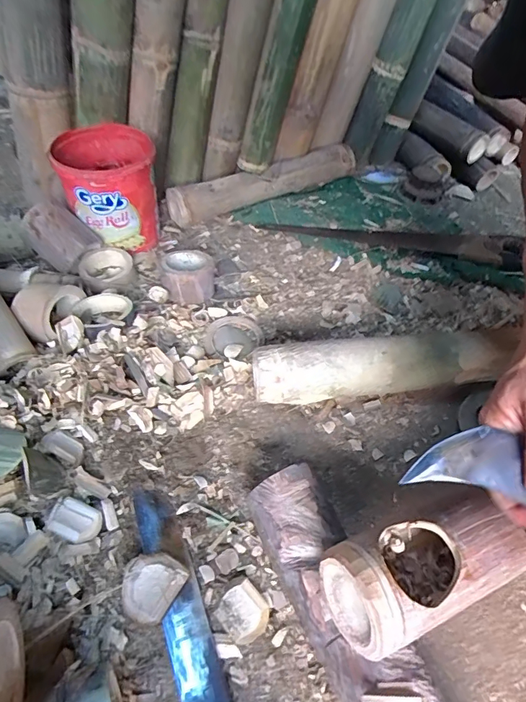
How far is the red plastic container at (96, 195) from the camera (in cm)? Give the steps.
Opposite edges: (110, 122), (110, 245)
Actual size ~ 19.4 cm
Apparent size = 245 - 122 = 123 px
Focal length ~ 430 px
Depth = focal length * actual size / apparent size = 430 * 19.4 / 123 = 67.8 cm
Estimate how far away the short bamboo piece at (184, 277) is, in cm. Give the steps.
Opposite edges: (187, 250), (187, 306)
Actual size ~ 8.3 cm
Apparent size = 306 - 250 = 56 px
Depth = focal length * actual size / apparent size = 430 * 8.3 / 56 = 63.7 cm
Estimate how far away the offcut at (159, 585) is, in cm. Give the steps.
Opposite edges: (168, 555), (127, 617)
Actual size ~ 6.7 cm
Apparent size = sqrt((168 - 127)**2 + (617 - 555)**2) = 74 px
Depth = focal length * actual size / apparent size = 430 * 6.7 / 74 = 38.9 cm
